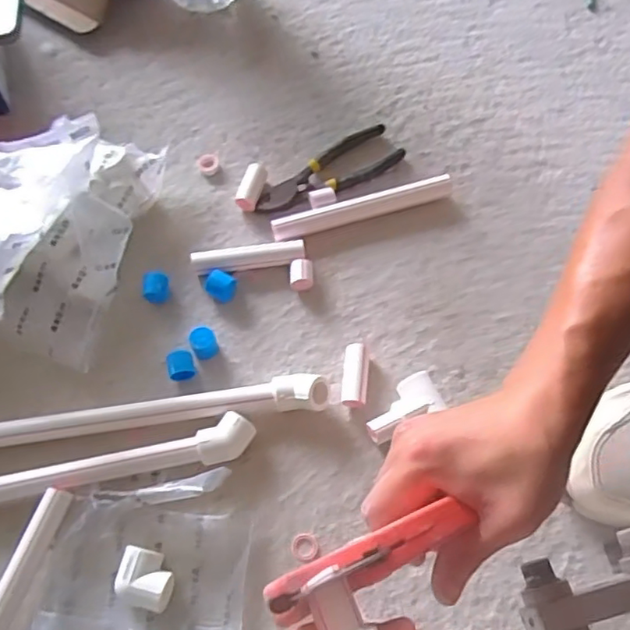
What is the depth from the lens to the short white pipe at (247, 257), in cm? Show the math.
Opposite edges: (191, 265), (305, 251)
True span parallel to the image plane ≈ 10.7 cm
Span in pixels = √((305 - 191)² + (265 - 251)²) = 115 px
Focal length ≈ 590 px
Distance from the camera = focal length × true span / span in pixels = 590 × 10.7 / 115 = 54.9 cm
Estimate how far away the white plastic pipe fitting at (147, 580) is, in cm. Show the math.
Opposite edges: (155, 551), (135, 608)
True span parallel to the image plane ≈ 4.6 cm
Span in pixels = √((155 - 135)² + (608 - 551)²) = 60 px
Distance from the camera = focal length × true span / span in pixels = 590 × 4.6 / 60 = 45.2 cm
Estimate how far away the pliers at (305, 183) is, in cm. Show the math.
Opposite edges: (260, 214), (402, 149)
True span parallel to the image plane ≈ 15.4 cm
Span in pixels = √((402 - 260)² + (214 - 149)²) = 156 px
Distance from the camera = focal length × true span / span in pixels = 590 × 15.4 / 156 = 58.2 cm
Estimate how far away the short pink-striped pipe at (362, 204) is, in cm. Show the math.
Opposite edges: (273, 233), (452, 183)
True span parallel to the image plane ≈ 17.9 cm
Span in pixels = √((452 - 273)² + (233 - 183)²) = 186 px
Distance from the camera = focal length × true span / span in pixels = 590 × 17.9 / 186 = 56.8 cm
